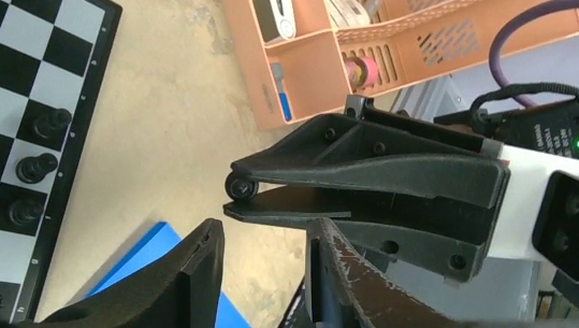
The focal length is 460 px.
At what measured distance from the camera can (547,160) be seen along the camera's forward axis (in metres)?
0.22

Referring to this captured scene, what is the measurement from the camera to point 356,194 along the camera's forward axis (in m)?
0.23

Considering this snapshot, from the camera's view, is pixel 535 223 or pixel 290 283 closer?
pixel 535 223

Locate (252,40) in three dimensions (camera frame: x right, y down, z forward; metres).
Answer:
(-0.038, -0.129, 0.481)

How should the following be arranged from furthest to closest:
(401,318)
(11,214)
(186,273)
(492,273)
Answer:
(492,273)
(11,214)
(186,273)
(401,318)

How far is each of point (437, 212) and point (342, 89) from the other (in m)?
0.28

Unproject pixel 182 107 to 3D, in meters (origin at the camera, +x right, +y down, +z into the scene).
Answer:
(-0.103, -0.055, 0.444)

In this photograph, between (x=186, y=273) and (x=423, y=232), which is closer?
(x=186, y=273)

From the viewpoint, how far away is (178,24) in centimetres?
45.5

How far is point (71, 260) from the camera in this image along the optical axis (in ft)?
1.16

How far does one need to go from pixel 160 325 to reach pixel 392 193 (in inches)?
7.05

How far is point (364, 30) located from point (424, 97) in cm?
25.3

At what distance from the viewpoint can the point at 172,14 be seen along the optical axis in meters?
0.45

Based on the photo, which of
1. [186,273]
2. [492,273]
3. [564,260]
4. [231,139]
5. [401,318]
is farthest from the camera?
[492,273]

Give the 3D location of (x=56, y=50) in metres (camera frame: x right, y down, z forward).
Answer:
(-0.178, -0.087, 0.351)

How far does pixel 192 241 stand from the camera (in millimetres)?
118

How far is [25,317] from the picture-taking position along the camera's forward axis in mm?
313

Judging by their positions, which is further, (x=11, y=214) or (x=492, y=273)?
(x=492, y=273)

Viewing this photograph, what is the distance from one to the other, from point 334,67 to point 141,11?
200 mm

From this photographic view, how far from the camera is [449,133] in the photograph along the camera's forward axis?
0.23m

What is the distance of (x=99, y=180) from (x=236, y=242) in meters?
0.15

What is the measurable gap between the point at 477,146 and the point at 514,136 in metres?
0.07

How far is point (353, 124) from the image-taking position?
0.773 feet
